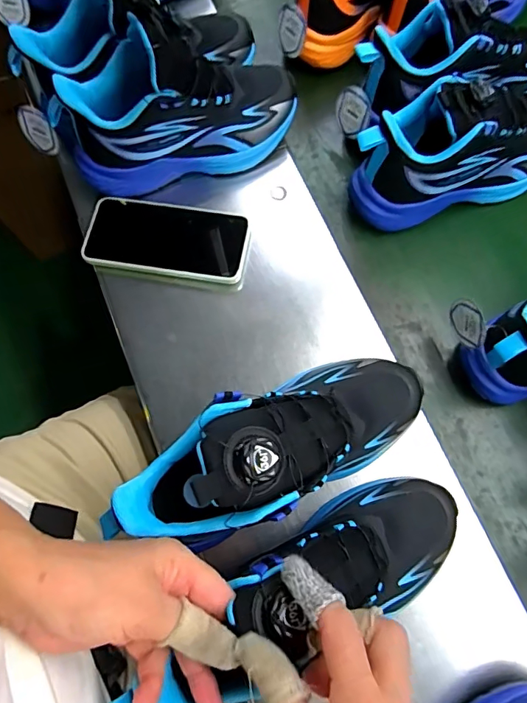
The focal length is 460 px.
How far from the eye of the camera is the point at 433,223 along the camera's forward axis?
50.6cm

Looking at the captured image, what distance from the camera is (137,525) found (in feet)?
0.917

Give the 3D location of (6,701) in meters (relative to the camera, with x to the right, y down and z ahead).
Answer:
(-0.114, 0.156, 0.197)

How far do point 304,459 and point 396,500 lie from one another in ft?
0.277

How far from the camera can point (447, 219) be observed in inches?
19.97

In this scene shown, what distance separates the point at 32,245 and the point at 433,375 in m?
1.081

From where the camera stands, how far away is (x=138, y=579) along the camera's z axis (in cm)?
23.1

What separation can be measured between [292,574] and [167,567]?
0.230 feet

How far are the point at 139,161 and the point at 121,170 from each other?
0.066ft

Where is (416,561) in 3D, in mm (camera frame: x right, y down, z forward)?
(114, 157, 325)

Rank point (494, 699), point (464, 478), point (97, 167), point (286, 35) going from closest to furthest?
point (494, 699), point (464, 478), point (97, 167), point (286, 35)

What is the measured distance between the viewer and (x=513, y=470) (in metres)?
0.417

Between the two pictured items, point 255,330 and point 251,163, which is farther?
point 251,163

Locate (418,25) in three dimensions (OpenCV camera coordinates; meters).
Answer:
(0.155, -0.323, 0.472)

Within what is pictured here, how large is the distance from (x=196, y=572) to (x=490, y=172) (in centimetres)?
45.9

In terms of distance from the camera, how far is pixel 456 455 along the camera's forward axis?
419 millimetres

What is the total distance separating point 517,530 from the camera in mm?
397

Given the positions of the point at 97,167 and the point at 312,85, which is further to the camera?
the point at 312,85

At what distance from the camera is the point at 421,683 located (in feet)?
1.123

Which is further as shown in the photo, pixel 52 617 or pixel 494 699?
pixel 494 699

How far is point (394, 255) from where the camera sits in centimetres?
50.0

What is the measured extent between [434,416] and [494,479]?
0.079 meters

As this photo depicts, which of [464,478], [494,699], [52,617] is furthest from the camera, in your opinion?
[464,478]
